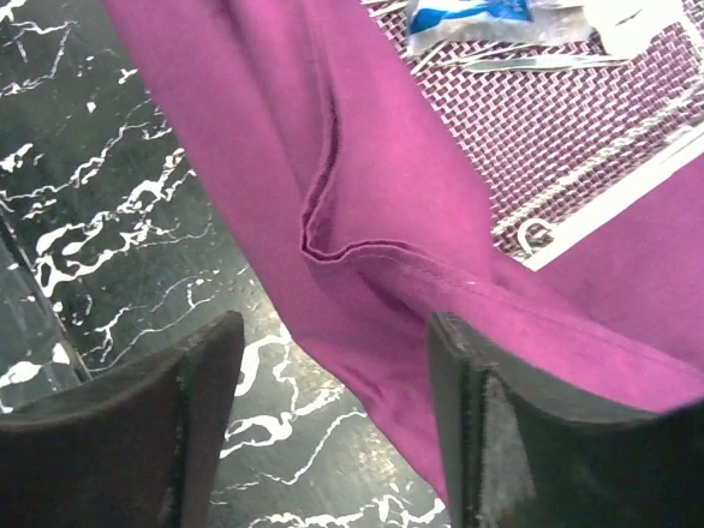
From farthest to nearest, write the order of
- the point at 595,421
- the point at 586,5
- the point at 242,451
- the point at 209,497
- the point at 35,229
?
the point at 35,229 > the point at 242,451 > the point at 586,5 > the point at 209,497 > the point at 595,421

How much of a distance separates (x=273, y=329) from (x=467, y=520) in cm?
22.3

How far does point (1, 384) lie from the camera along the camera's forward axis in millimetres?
337

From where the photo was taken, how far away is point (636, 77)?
281 mm

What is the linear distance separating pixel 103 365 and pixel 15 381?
0.070 metres

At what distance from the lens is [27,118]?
1.104ft

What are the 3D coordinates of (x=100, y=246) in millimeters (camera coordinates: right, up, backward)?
(-174, 12, -328)

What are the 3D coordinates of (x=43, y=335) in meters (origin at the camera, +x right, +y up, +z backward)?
(-0.218, -0.050, -0.334)

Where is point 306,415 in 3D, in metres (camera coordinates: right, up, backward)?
(-0.029, -0.099, -0.309)

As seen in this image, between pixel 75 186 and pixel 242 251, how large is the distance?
13.8 centimetres

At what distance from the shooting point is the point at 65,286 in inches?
13.05

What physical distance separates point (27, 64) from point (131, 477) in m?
0.373

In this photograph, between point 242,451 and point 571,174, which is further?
point 242,451

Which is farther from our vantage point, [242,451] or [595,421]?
[242,451]

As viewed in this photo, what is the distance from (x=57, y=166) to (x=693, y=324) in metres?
0.430

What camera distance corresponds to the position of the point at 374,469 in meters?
0.303

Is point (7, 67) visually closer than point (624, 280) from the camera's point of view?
No

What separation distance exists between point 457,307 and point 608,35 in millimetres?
207

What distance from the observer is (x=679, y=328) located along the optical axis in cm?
27.9

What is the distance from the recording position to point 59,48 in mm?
334

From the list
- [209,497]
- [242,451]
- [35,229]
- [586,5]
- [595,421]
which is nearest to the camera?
[595,421]

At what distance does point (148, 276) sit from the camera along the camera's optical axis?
32.4 cm

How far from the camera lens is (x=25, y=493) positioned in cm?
5.5
